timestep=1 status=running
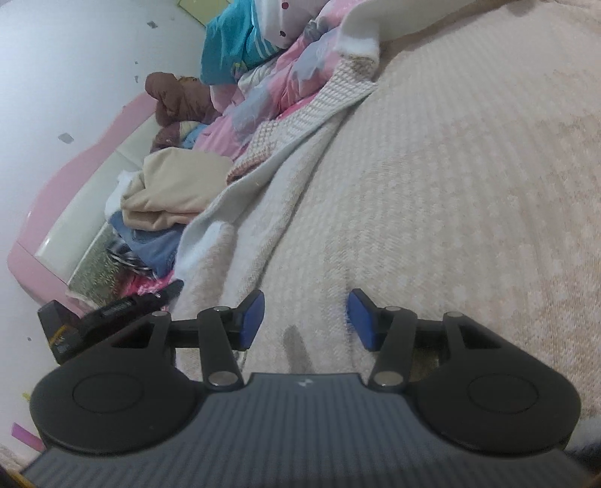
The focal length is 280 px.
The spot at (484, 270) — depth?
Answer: Approx. 11.2cm
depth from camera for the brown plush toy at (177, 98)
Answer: Approx. 114.0cm
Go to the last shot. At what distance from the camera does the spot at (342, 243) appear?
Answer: Approx. 19.7cm
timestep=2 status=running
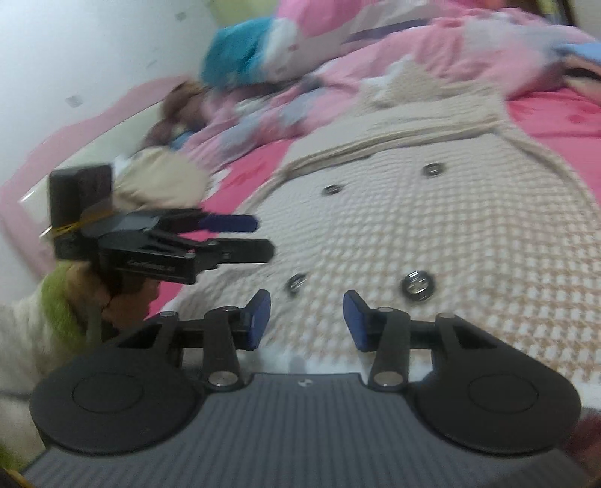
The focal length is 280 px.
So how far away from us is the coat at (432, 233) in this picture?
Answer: Approx. 23.3cm
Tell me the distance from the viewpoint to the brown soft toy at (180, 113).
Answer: Approx. 122.9cm
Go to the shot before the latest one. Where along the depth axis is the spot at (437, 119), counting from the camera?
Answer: Approx. 21.0cm
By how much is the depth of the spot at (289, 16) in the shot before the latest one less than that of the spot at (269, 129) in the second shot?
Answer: 25.1cm
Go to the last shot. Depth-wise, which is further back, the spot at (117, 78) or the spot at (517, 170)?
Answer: The spot at (117, 78)
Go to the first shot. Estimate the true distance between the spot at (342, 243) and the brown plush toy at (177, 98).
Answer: Approx. 131.0cm
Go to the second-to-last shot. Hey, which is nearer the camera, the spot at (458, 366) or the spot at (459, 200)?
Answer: The spot at (458, 366)
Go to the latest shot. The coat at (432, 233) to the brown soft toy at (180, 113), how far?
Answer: Approx. 137.1cm
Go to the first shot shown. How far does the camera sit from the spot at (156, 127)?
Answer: Approx. 120.8cm
